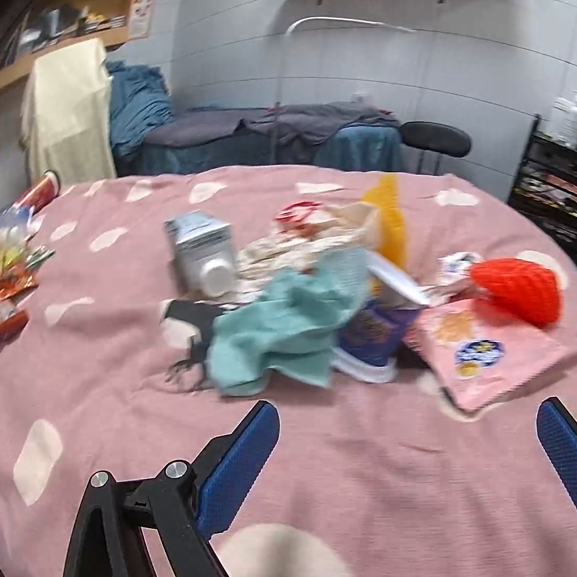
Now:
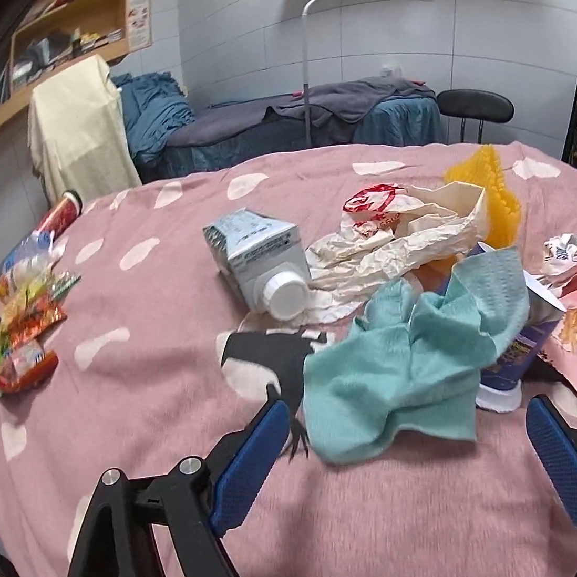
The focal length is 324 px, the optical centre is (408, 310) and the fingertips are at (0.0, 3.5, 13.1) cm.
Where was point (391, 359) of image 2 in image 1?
[275, 322]
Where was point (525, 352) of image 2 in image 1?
[384, 333]
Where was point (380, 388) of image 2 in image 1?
[261, 339]
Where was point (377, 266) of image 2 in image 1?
[286, 262]
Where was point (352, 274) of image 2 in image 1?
[268, 268]
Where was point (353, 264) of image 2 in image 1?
[271, 261]
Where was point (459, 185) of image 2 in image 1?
[361, 204]
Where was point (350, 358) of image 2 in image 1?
[248, 320]
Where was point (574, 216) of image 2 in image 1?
[479, 239]
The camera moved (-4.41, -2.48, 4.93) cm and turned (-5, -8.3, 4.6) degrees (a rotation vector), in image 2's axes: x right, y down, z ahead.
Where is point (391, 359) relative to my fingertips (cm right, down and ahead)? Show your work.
In image 1: (275, 322)
Lens distortion: too large to triangulate
Estimated depth ≈ 13.6 cm
Right of the camera = (x - centre x) × depth / focal length = (391 - 408) × 13.6 / 324 = -0.7 cm
Down from the camera = (y - centre y) × depth / focal length = (359 - 310) × 13.6 / 324 = 2.1 cm
From the fingertips = (right, down, depth) - fingertips = (-0.7, 2.1, 13.6) - (0.0, 3.5, 13.1) = (-0.7, -1.4, 0.5) cm
Between the fingers? maybe
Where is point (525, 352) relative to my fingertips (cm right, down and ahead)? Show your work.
In image 1: (384, 333)
Lens distortion: too large to triangulate
Estimated depth ≈ 15.5 cm
Right of the camera ≈ 5.9 cm
Down from the camera ≈ 2.1 cm
From the fingertips = (right, down, depth) - fingertips = (5.9, 2.1, 15.5) - (0.0, 3.5, 13.1) = (5.9, -1.4, 2.4) cm
Between the fingers? no
